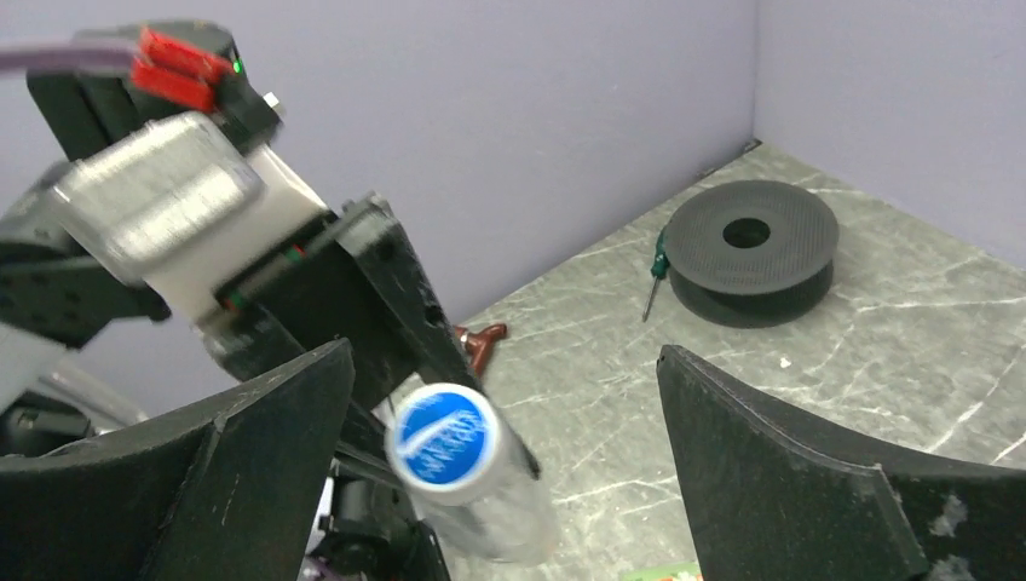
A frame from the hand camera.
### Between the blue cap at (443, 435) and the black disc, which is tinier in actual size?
the blue cap

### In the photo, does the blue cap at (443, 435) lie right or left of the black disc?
left

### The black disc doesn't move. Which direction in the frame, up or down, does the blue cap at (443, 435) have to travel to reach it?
up

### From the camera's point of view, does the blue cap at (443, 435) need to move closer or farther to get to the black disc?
farther

